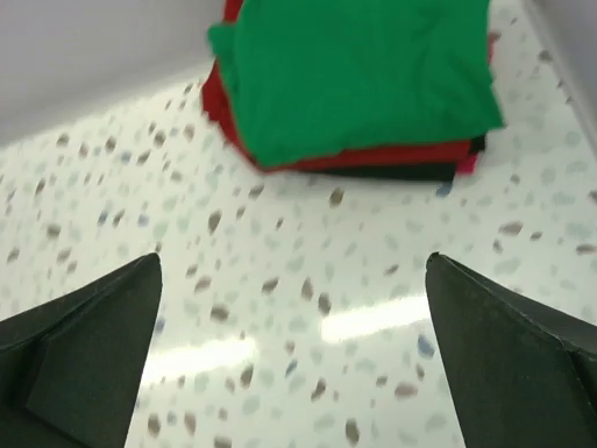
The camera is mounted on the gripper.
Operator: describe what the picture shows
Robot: A gripper with two dark fingers is over a speckled white surface, with a stack of folded fabric, green on top with red and black below, near the far edge.
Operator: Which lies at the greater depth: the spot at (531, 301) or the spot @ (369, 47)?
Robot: The spot @ (369, 47)
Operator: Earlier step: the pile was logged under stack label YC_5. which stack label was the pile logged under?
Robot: The pile was logged under stack label YC_5.
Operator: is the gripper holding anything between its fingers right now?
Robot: No, there's nothing between the fingers.
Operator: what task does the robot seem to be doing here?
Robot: Handling or stacking folded cloths
